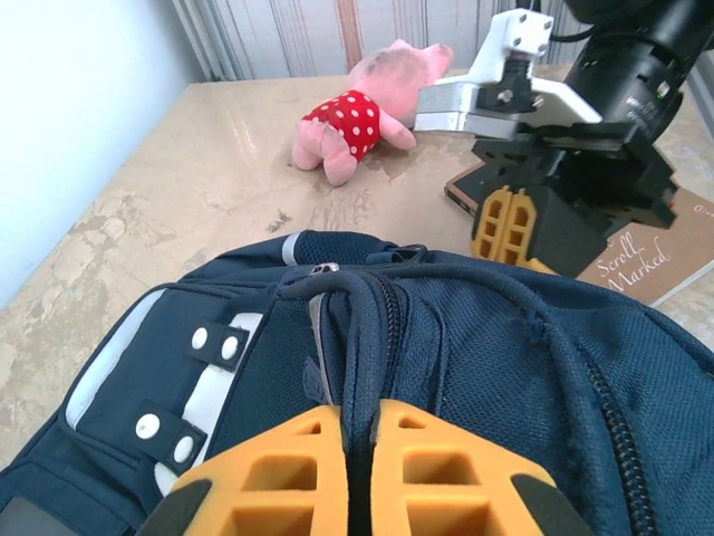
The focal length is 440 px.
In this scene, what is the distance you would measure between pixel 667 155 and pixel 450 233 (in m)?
0.241

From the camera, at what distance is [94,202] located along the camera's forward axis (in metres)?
0.552

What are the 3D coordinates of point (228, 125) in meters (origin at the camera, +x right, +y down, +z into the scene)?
(-0.178, -0.199, 0.620)

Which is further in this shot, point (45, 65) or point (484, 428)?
point (45, 65)

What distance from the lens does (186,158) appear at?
582 mm

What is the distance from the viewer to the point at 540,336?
0.389ft

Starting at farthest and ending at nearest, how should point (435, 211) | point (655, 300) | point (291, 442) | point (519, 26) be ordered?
1. point (435, 211)
2. point (655, 300)
3. point (519, 26)
4. point (291, 442)

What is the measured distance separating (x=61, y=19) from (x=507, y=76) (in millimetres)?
608

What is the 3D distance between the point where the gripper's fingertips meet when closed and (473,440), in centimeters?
2.9

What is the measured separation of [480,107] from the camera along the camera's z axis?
0.653ft

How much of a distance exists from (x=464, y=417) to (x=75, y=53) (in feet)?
2.244

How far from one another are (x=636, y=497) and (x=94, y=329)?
0.444 m

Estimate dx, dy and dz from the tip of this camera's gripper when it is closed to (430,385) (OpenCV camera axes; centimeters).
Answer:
(2.0, -0.2, 2.2)

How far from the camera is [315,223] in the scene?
457mm

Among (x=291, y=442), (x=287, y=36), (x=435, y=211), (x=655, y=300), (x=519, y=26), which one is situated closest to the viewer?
(x=291, y=442)

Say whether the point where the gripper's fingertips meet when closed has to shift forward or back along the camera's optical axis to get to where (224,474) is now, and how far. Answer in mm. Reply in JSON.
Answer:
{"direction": "back", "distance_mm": 30}

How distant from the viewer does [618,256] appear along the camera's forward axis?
0.351 meters

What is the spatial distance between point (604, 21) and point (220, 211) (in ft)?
1.306

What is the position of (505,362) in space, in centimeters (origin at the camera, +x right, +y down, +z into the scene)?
(4.1, 2.6, 11.7)

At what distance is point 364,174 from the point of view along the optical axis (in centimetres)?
49.6

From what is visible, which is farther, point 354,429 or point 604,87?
point 604,87

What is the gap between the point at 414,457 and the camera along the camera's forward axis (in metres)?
0.071

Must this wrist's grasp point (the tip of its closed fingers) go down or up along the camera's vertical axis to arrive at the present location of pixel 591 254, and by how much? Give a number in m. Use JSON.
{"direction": "up", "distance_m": 0.040}

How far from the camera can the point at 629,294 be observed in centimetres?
32.8

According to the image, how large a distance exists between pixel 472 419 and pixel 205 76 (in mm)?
826

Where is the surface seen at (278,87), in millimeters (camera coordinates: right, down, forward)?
(-114, -273, 667)

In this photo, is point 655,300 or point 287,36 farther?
point 287,36
